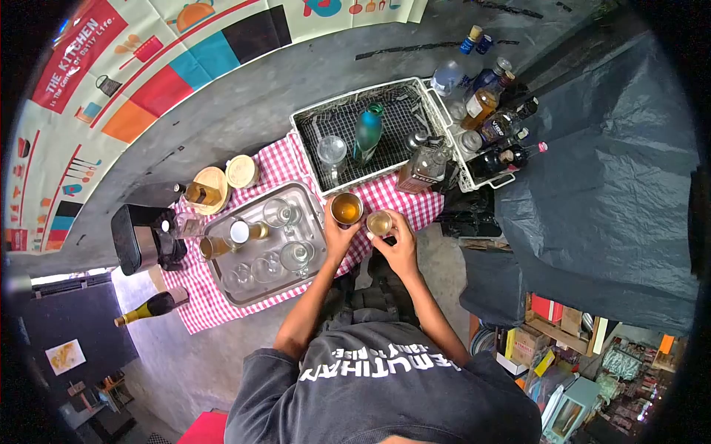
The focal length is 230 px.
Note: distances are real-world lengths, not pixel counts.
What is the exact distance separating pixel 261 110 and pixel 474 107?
0.608m

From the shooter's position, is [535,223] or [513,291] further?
[513,291]

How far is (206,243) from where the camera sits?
50.3 cm

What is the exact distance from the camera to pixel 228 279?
0.635m

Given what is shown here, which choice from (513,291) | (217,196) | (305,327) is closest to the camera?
(305,327)

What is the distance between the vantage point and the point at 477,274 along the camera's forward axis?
1.277 m

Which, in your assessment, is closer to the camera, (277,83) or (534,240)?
(277,83)

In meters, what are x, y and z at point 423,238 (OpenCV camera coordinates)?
(0.432, 0.101, 1.425)

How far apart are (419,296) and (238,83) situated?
0.576 meters

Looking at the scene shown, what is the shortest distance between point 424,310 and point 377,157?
1.446 feet

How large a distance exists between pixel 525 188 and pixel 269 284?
0.979 metres

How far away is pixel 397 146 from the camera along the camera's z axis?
0.655 meters

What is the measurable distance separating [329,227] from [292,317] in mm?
231

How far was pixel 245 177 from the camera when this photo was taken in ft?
2.004

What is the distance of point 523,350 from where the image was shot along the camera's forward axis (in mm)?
801

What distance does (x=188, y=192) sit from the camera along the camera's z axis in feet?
1.588

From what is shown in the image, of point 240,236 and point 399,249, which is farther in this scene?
point 240,236

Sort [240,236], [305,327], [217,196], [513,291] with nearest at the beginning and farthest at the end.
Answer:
1. [305,327]
2. [240,236]
3. [217,196]
4. [513,291]

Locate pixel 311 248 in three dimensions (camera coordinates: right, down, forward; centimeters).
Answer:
(-13.6, 7.8, 68.0)

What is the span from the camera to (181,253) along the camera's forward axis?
64.1 cm

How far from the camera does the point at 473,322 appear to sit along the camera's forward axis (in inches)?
53.91

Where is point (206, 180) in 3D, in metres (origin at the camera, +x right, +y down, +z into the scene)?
(-0.484, -0.139, 0.613)

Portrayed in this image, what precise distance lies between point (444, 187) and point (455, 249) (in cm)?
94.5
